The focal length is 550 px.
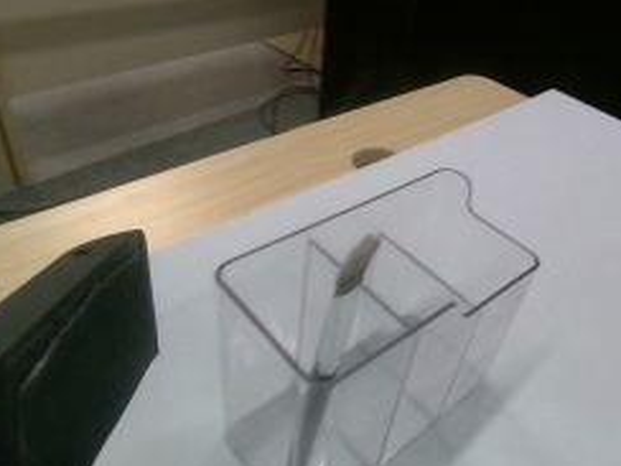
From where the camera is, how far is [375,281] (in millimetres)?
247

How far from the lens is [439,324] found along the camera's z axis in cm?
18.8

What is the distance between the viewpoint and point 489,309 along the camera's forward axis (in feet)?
0.707

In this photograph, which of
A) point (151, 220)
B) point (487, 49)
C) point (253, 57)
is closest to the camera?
point (151, 220)

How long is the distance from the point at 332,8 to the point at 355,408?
1.274 m

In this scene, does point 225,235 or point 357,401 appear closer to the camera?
point 357,401

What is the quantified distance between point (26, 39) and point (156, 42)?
0.317 meters

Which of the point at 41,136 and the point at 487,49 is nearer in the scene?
the point at 487,49

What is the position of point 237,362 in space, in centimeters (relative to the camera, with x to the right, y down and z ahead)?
(-2.6, 4.7, 20.2)

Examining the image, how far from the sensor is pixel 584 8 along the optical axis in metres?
1.019

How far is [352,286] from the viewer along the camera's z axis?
128 mm

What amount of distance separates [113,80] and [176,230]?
149.3 cm

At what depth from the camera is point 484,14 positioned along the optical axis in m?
1.219

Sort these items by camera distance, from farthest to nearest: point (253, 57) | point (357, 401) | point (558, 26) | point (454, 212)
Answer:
point (253, 57) > point (558, 26) > point (454, 212) > point (357, 401)

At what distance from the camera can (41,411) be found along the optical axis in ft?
0.211

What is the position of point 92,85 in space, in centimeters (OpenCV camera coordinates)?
(-64.9, -44.3, 168.3)

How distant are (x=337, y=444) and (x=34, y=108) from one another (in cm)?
165.1

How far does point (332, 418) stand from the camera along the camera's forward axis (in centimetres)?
17.6

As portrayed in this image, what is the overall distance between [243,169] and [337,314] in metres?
0.332

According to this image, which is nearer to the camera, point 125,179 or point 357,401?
point 357,401

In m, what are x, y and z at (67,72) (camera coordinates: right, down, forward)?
(-0.583, -0.387, 1.356)

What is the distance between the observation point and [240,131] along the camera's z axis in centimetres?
179.3

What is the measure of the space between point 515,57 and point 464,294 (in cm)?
109.0
